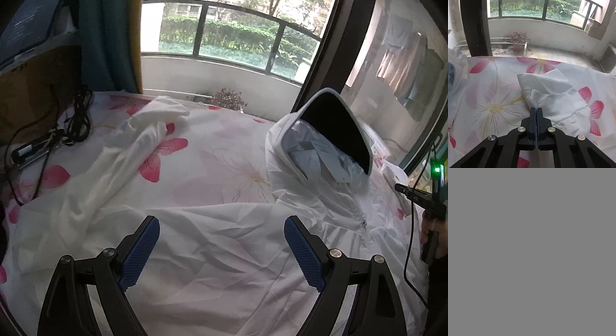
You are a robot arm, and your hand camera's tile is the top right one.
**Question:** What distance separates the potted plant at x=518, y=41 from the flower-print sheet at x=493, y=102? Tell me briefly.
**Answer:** Close to 53.1 inches.

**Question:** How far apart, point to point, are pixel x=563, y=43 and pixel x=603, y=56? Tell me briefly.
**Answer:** 34.6 inches or so.

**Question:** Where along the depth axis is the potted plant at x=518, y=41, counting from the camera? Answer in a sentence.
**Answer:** I'd say 52.0 inches.

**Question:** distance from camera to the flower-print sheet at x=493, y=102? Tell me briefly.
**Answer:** About 6.0 inches.

